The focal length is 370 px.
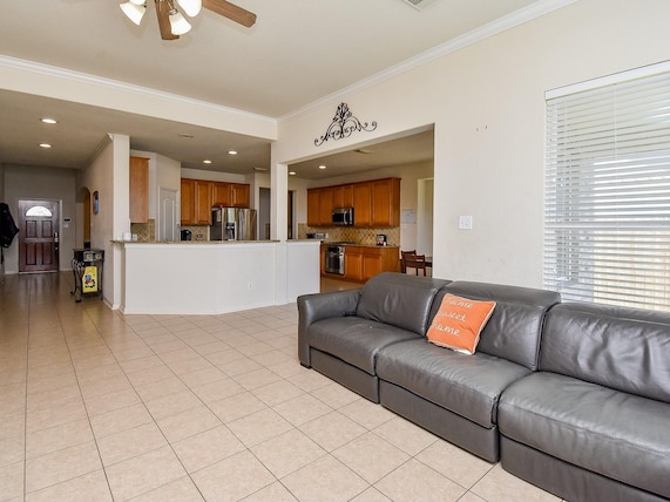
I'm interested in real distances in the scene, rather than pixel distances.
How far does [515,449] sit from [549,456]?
0.53 ft

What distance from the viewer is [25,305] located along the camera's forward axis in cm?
574

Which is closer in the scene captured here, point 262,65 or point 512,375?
point 512,375

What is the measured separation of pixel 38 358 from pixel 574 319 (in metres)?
4.33

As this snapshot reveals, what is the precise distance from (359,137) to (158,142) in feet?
11.4

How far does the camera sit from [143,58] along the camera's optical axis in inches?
145

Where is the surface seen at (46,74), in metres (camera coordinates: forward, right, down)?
(3.94, -2.98, -1.82)

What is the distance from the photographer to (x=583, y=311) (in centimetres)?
208

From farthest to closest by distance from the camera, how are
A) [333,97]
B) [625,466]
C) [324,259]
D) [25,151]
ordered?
[324,259] → [25,151] → [333,97] → [625,466]

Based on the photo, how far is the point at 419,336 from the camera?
8.98 ft

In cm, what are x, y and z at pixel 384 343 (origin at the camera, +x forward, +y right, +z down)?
(255, 34, 64)

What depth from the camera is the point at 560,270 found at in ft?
8.86

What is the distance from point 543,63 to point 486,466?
2.74 metres

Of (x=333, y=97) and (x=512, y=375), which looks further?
(x=333, y=97)

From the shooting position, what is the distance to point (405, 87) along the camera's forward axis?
147 inches

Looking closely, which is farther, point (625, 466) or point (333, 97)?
point (333, 97)

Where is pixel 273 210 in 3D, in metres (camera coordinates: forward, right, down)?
(5.93, -0.96, -0.64)

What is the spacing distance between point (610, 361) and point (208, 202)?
8.05m

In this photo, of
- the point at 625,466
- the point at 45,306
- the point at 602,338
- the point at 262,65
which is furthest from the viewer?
the point at 45,306

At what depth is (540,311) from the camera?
7.29 feet

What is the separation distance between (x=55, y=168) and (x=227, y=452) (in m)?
10.0

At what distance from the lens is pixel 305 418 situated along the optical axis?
2.38m

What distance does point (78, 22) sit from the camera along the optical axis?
10.1ft
